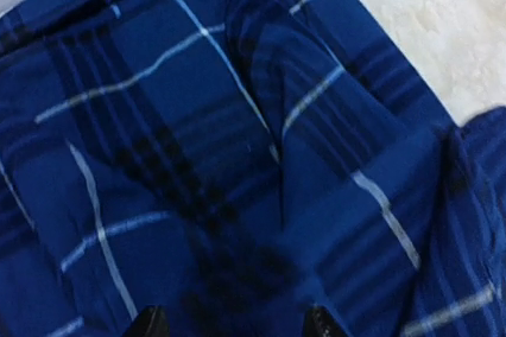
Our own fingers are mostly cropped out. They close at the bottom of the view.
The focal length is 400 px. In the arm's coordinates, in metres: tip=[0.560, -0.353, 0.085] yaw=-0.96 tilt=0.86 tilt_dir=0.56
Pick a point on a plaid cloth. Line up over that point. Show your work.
Plaid cloth: at (193, 132)
Where the gripper would land: (231, 320)
Offset right in the image ≈ -0.016 m
Offset up in the image ≈ 0.078 m
Image right, in the arm's axes = (cos(yaw), sin(yaw)) = (cos(-0.96), sin(-0.96)) = (0.574, -0.819)
Image up, in the arm's axes = (-sin(yaw), cos(yaw)) = (0.819, 0.574)
Move = offset right × image right + offset up × image up = -0.016 × (0.574, -0.819) + 0.078 × (0.819, 0.574) = (0.055, 0.058) m
Goal = tip + move = (0.560, -0.353) + (0.055, 0.058) = (0.615, -0.295) m
Length of the move = √(0.055² + 0.058²) = 0.080 m
Already lined up (within 0.02 m)? 0.080 ≥ 0.02, so no
